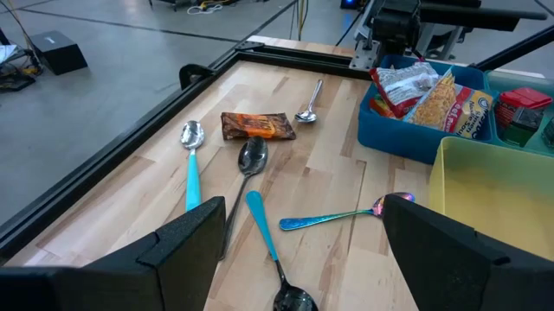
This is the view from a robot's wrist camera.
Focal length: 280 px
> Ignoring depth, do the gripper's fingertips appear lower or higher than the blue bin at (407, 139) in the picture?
Lower
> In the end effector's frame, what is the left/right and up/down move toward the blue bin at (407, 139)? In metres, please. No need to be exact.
Right by 0.18 m, down by 0.06 m
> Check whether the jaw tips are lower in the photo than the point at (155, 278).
No
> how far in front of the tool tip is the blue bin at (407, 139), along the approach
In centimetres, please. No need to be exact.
~31 cm
